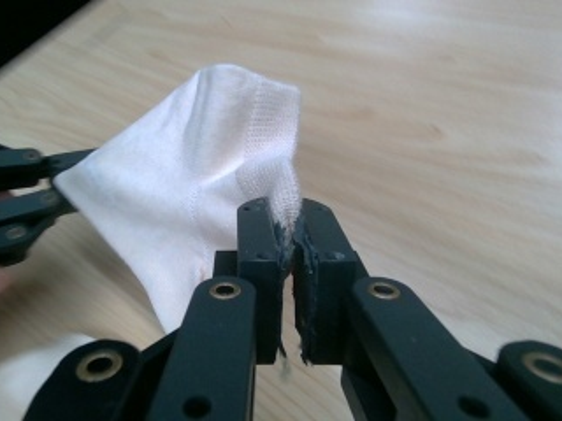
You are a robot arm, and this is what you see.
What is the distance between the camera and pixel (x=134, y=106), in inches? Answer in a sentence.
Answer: The camera sees pixel (x=134, y=106) at a depth of 11.7 inches.
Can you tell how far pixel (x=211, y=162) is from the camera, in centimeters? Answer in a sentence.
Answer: Pixel (x=211, y=162) appears at a camera distance of 15.1 centimeters.
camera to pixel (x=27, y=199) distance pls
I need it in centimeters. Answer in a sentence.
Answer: Pixel (x=27, y=199) is at a depth of 16.5 centimeters.
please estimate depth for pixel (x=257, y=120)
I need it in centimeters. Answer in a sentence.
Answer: Pixel (x=257, y=120) has a depth from the camera of 15.7 centimeters.
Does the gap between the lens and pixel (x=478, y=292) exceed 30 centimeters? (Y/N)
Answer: N
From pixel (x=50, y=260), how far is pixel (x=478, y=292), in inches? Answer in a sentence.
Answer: Going straight from pixel (x=50, y=260) to pixel (x=478, y=292) covers 9.1 inches.
